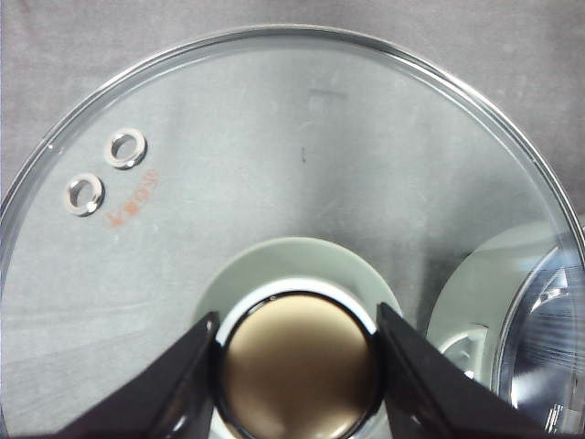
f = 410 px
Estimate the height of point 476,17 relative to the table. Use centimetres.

0.0

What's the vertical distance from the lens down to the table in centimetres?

39.1

